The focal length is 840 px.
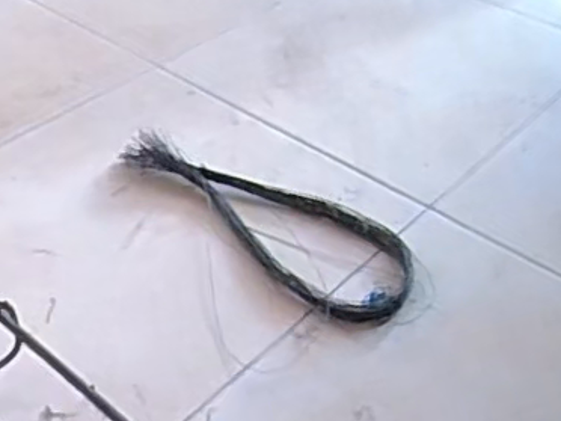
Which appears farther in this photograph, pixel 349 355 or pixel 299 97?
pixel 299 97

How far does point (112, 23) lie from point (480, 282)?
2.395ft

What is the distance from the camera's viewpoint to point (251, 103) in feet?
3.68

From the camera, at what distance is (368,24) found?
119.4 centimetres

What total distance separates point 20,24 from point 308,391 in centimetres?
77.8

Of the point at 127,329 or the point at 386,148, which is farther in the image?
the point at 386,148

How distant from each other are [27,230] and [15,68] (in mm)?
327

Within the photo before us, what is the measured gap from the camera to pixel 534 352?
2.565 feet

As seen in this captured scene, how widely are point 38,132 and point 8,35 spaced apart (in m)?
0.24

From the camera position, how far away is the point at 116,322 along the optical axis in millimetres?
869

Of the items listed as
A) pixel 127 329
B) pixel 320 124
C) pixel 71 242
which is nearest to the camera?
pixel 127 329

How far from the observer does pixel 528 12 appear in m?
1.21

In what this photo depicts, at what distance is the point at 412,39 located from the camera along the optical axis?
3.803ft

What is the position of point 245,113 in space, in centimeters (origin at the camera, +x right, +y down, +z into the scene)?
(-4.6, -12.6, 109.4)

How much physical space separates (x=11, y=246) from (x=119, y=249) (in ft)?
0.40

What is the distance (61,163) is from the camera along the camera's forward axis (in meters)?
1.05

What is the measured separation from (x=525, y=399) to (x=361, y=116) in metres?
0.45

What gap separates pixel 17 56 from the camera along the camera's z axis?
1221 mm

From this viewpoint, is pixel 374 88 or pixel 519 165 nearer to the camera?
pixel 519 165

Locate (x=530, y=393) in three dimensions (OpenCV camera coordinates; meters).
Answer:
(0.227, 0.166, 0.760)

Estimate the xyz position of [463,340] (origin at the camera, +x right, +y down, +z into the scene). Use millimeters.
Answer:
(176, 124, 804)

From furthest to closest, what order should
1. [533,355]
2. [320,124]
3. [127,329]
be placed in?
[320,124] → [127,329] → [533,355]

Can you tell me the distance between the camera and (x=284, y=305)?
868mm
